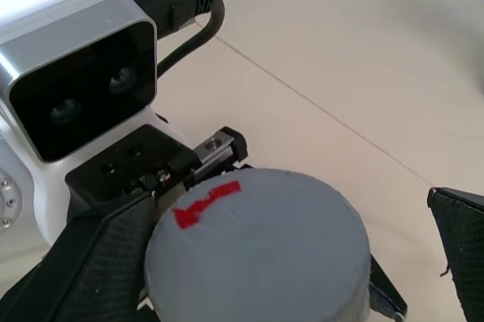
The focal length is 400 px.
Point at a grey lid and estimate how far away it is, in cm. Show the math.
Location: (256, 284)
Opposite edges: (146, 267), (369, 267)
Apparent span = 369 − 146 = 223 px
Physical span ≈ 4.6 cm
Distance = focal length × physical span / apparent span = 400 × 4.6 / 223 = 8.3 cm
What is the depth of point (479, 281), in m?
0.079
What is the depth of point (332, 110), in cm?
41.0
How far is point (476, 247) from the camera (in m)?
0.081
